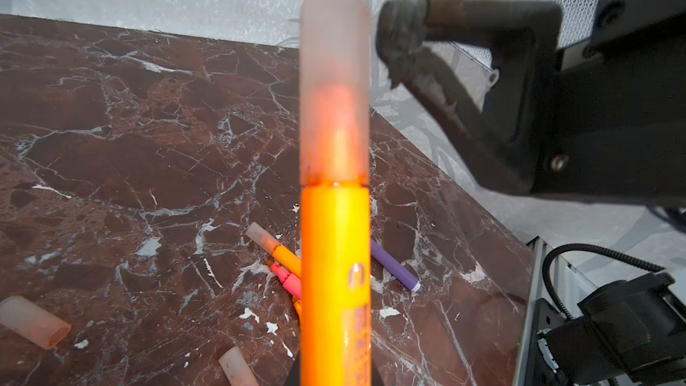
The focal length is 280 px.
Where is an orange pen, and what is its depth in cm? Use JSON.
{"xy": [336, 263], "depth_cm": 5.4}
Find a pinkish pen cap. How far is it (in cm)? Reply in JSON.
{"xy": [17, 313], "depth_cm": 17.0}
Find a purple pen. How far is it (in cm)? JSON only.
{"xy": [391, 264], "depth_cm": 34.4}
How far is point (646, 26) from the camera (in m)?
0.08
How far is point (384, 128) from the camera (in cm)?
63.3
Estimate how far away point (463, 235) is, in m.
0.48
